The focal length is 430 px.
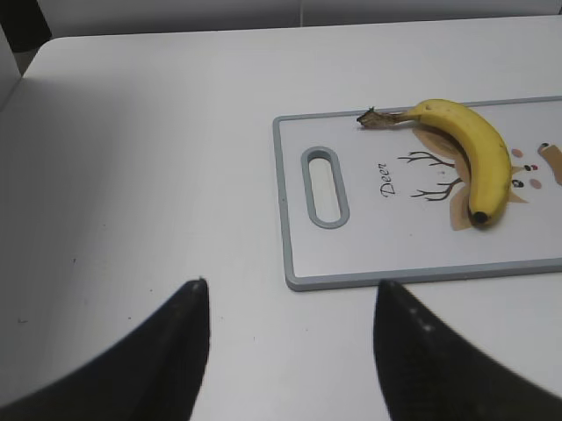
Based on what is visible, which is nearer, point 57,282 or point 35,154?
point 57,282

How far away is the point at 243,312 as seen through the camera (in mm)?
361

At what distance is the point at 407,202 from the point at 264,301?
17.3cm

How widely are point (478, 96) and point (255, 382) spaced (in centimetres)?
42.8

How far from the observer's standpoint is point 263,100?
0.545 metres

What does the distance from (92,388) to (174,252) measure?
1.125 feet

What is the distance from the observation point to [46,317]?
14.31 inches

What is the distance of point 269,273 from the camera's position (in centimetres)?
38.5

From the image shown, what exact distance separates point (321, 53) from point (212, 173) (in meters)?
0.262

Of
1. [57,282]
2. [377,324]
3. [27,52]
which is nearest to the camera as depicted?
[377,324]

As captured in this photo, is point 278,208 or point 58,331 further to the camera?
point 278,208

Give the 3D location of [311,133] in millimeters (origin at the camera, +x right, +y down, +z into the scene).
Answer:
(31, -73, 496)

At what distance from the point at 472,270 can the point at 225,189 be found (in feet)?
0.816

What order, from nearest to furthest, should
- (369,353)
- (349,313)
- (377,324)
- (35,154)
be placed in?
(377,324) → (369,353) → (349,313) → (35,154)

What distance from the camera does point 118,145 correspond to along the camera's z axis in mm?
498

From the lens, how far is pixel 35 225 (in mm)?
426

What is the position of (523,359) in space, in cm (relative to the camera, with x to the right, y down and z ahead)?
(18.4, 12.5, 33.5)

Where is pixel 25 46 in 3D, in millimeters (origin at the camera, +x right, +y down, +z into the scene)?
(-421, -247, 708)

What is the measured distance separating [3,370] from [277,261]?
0.231m

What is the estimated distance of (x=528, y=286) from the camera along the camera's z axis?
14.76 inches

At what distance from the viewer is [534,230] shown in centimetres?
40.5

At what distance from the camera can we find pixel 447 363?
0.079 metres

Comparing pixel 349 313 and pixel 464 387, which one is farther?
pixel 349 313
